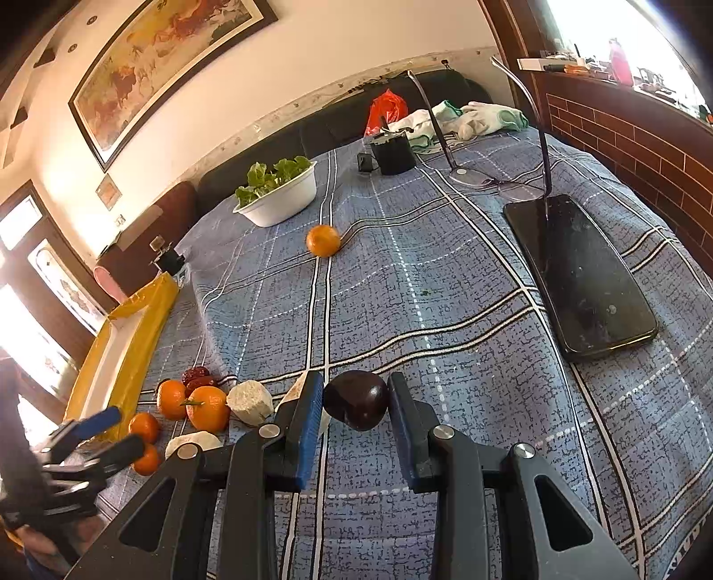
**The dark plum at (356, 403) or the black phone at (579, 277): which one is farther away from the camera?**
the black phone

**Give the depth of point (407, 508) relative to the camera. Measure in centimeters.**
10.0 cm

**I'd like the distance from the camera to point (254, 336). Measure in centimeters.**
24.2 cm

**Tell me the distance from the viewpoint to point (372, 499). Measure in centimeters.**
11.0 cm

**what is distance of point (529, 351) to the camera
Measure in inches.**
4.8 in

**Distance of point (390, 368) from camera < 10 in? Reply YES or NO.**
YES

